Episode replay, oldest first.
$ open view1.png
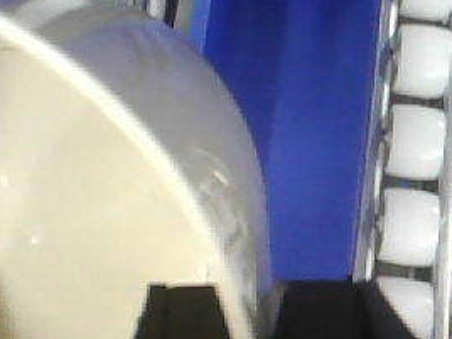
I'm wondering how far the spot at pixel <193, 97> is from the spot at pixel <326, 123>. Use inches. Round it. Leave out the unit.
30

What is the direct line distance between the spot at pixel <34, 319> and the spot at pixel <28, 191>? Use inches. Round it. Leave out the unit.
1

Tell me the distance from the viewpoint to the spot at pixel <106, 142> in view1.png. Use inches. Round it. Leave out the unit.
6

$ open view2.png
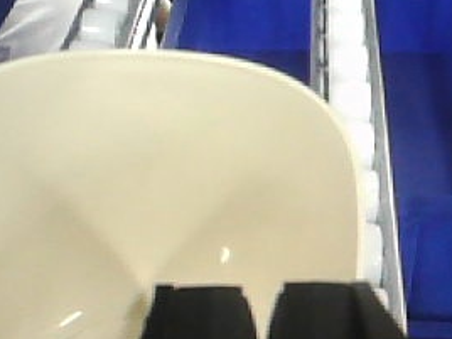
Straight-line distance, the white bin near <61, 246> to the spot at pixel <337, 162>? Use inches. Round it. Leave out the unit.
4

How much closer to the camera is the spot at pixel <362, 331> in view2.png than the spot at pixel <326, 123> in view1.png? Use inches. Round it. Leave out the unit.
31

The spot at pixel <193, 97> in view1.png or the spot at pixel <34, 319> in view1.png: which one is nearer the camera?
spot at pixel <193, 97> in view1.png

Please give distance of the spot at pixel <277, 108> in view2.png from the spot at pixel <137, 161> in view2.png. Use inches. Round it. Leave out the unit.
2

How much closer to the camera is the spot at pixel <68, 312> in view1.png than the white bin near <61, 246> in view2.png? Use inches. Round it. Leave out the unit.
4

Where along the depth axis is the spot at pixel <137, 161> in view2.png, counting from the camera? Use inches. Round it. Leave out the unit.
11

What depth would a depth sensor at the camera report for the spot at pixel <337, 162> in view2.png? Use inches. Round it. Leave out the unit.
9

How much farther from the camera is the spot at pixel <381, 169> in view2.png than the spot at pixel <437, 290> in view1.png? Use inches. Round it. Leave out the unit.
3

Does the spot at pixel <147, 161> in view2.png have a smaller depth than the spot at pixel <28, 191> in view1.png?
No

